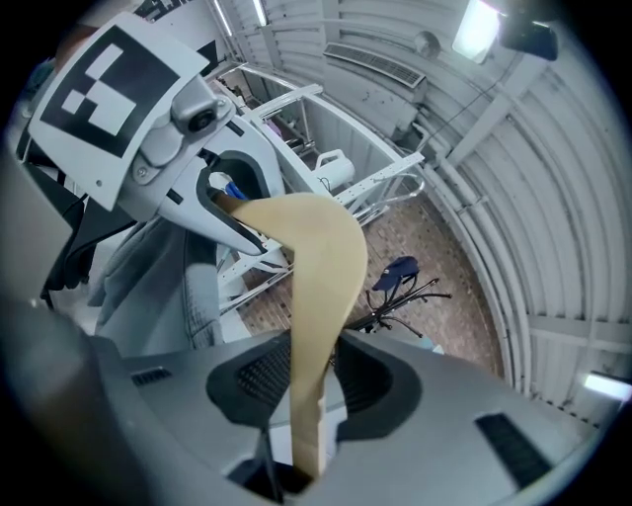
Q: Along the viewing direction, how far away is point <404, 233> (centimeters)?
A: 120.2 cm
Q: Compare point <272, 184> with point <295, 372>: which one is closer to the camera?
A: point <295, 372>
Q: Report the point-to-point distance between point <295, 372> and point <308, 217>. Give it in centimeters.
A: 11.5 cm
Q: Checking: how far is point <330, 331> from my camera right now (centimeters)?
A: 9.2 cm
